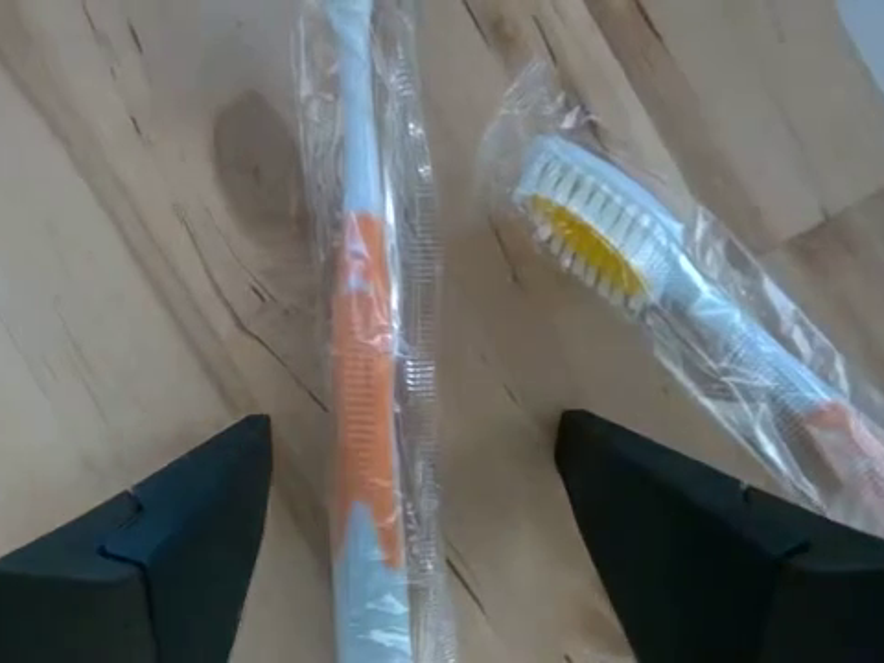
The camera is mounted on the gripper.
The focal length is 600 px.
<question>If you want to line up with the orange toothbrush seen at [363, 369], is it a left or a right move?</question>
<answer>left</answer>
